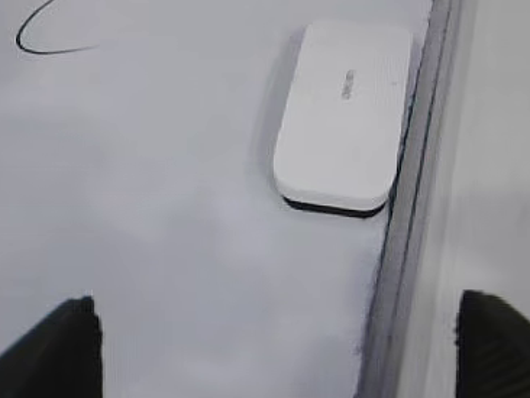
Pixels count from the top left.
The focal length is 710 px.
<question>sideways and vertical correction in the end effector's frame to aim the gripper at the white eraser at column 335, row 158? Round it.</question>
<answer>It's 0.03 meters to the right and 0.06 meters down.</answer>
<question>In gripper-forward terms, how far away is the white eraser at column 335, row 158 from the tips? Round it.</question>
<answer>0.24 meters more.</answer>
